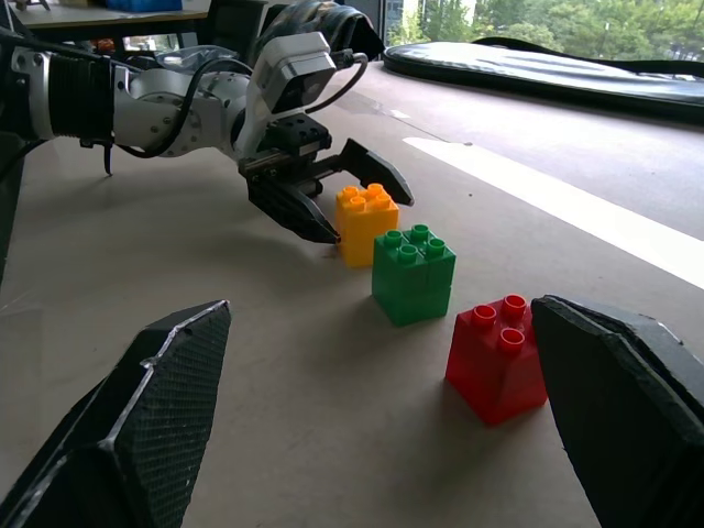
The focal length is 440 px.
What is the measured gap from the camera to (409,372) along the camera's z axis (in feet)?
0.637

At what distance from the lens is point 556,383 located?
3.43 inches

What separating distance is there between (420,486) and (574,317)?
9.6cm

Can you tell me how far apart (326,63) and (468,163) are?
7.16 inches

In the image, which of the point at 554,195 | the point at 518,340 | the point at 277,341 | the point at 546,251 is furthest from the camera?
the point at 554,195

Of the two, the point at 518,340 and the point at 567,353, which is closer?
the point at 567,353

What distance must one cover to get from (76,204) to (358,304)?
24.2 centimetres

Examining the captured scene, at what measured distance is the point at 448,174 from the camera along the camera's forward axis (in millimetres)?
379

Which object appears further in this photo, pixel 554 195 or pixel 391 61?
pixel 391 61

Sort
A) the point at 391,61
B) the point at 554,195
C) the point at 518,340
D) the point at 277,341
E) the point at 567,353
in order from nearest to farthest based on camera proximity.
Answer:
the point at 567,353
the point at 518,340
the point at 277,341
the point at 554,195
the point at 391,61

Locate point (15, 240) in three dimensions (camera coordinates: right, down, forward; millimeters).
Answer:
(-221, -15, 290)

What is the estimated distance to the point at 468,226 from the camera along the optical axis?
0.304 meters

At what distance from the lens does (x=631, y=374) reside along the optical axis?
65 mm

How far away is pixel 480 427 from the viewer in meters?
0.168

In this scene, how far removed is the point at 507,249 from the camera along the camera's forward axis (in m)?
0.279

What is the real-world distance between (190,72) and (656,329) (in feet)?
1.173

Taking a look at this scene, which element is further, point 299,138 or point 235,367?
point 299,138

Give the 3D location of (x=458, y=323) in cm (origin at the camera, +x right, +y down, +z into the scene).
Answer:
(4.7, 2.5, 17.7)

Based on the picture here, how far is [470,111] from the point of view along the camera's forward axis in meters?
0.543

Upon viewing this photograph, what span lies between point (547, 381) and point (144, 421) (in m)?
0.078

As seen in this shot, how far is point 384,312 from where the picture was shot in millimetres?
230

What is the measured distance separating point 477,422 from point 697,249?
21.8 centimetres

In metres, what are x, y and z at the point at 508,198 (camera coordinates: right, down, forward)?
(0.129, -0.050, 0.338)
